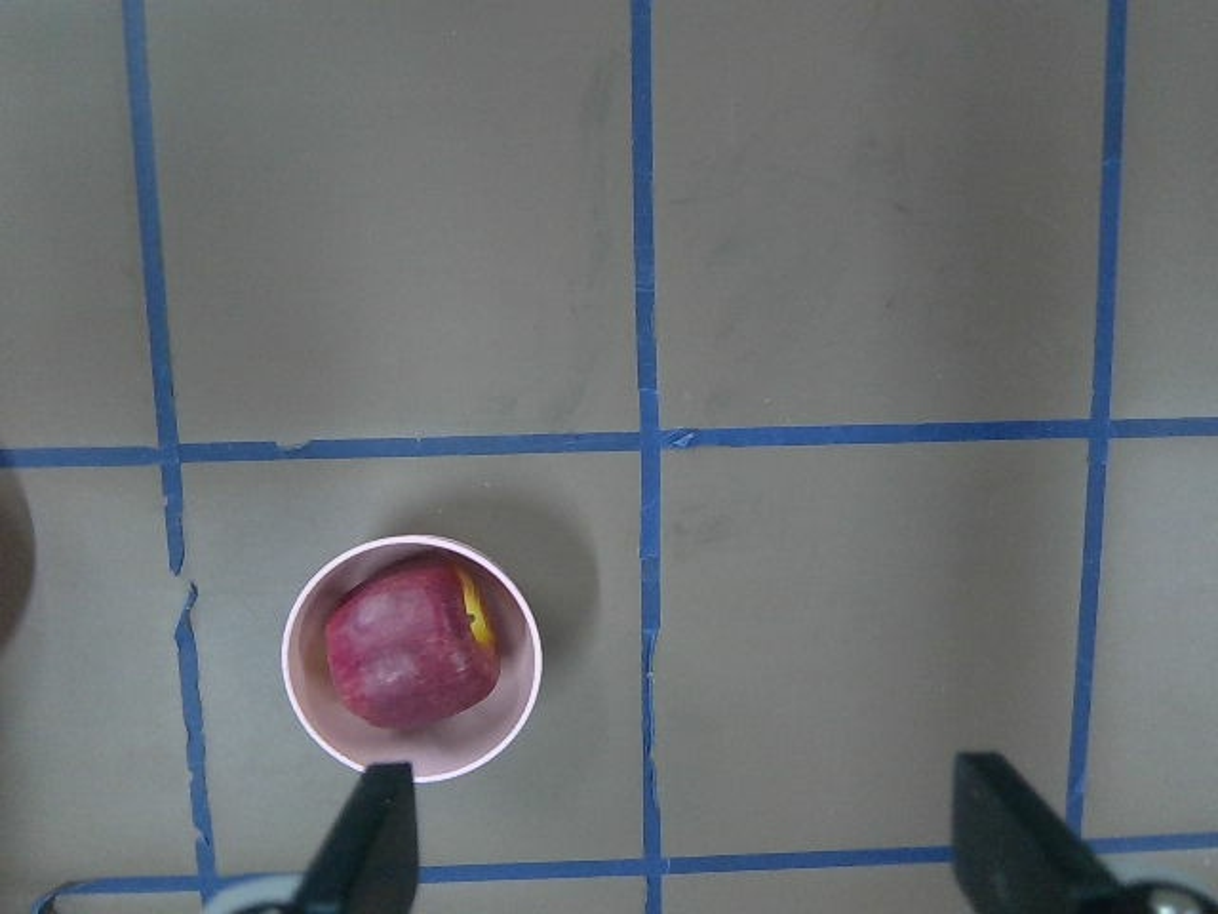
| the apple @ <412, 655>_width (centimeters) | 7.5 |
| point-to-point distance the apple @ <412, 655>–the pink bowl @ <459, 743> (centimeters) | 6.3 |
